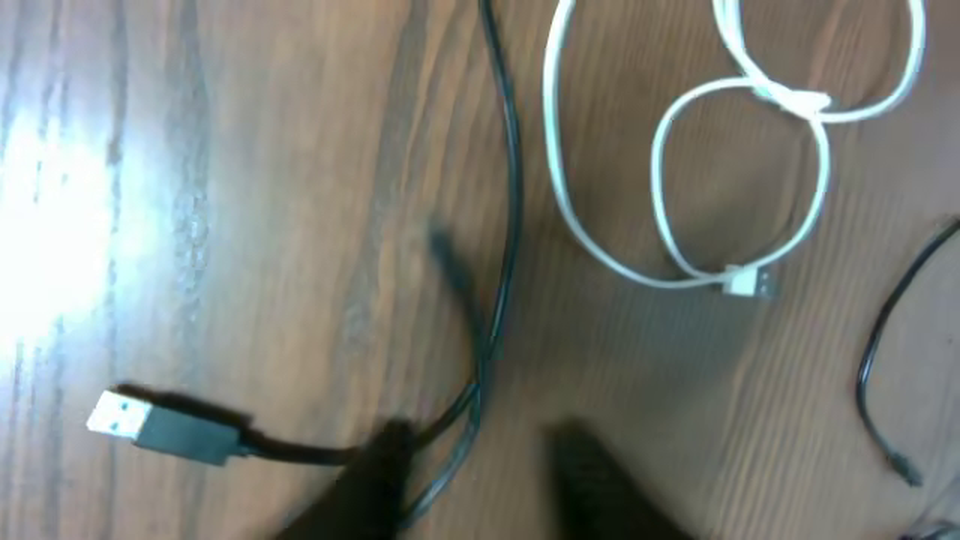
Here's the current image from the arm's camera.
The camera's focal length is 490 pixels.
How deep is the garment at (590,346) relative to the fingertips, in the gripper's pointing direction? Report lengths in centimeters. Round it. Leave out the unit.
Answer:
Can't see any garment.
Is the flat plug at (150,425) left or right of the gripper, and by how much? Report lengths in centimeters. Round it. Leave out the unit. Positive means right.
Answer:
-10
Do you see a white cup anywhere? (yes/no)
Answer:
No.
